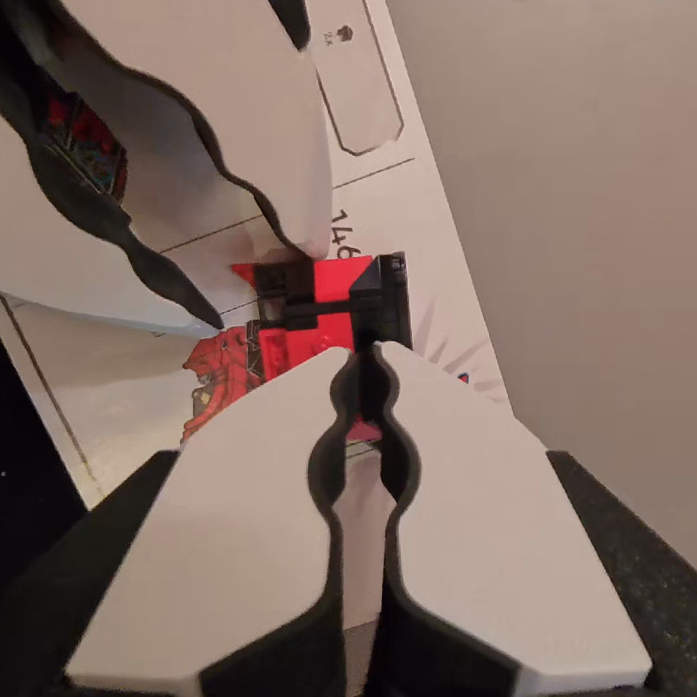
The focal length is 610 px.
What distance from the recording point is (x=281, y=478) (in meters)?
0.089

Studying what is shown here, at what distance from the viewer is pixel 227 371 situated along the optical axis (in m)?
0.170

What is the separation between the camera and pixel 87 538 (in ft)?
0.260

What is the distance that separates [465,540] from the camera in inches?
3.05

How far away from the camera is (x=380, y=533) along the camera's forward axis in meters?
0.177

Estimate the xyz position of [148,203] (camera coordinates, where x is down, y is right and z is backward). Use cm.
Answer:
(-3.6, -5.1, -16.3)

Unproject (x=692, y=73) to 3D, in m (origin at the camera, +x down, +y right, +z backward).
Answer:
(-0.067, 0.086, -0.153)

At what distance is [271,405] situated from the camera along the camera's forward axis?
0.106 m

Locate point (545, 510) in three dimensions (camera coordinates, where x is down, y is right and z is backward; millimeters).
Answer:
(23, 28, -82)

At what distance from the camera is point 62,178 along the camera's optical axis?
12.5cm

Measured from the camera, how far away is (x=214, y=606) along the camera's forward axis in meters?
0.070

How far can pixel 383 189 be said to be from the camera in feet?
0.527
